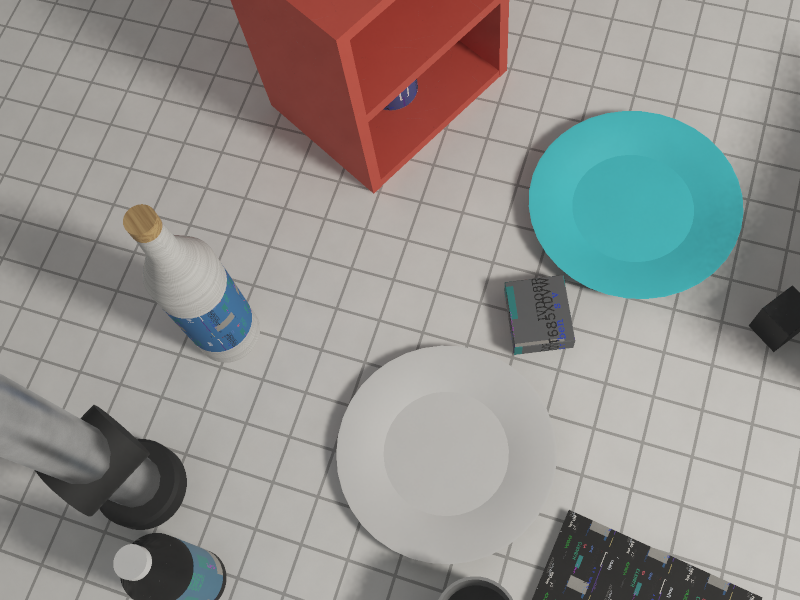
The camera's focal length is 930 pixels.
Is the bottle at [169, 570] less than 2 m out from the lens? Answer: yes
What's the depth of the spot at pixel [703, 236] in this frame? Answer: 1.075 m
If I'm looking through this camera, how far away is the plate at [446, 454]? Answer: 1.015 m
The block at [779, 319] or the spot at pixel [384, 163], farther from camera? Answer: the spot at pixel [384, 163]
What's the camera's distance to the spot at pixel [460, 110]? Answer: 1.169 m
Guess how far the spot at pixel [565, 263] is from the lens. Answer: 1.069 m
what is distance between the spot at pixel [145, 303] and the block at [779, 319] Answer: 0.722 m
